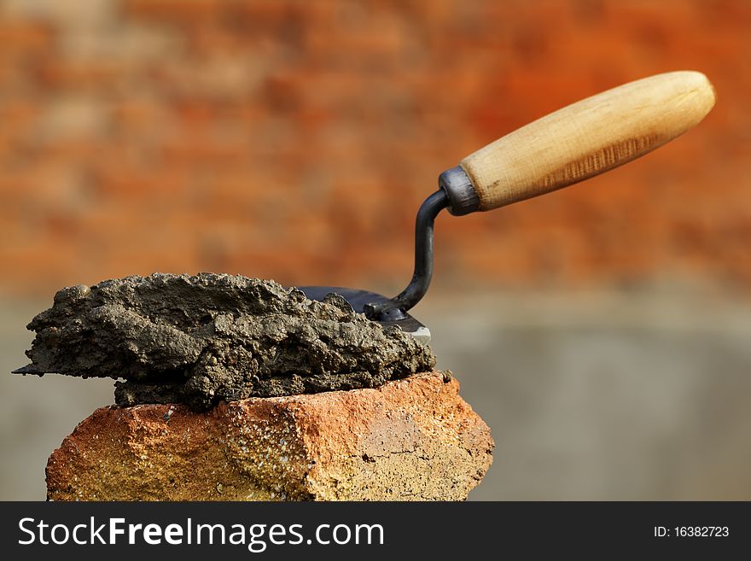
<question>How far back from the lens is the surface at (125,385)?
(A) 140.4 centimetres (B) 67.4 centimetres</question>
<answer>(B) 67.4 centimetres</answer>
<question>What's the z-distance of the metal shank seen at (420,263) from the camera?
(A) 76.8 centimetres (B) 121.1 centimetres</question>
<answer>(A) 76.8 centimetres</answer>
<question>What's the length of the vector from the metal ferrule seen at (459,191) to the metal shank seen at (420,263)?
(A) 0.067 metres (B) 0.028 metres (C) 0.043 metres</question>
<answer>(C) 0.043 metres</answer>
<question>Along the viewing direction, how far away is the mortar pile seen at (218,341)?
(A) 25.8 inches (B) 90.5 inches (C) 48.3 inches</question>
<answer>(A) 25.8 inches</answer>
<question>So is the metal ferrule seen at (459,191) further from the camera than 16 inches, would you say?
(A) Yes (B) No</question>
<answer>(A) Yes</answer>
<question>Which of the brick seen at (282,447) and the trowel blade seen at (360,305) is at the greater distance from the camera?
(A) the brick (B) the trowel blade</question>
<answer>(B) the trowel blade</answer>
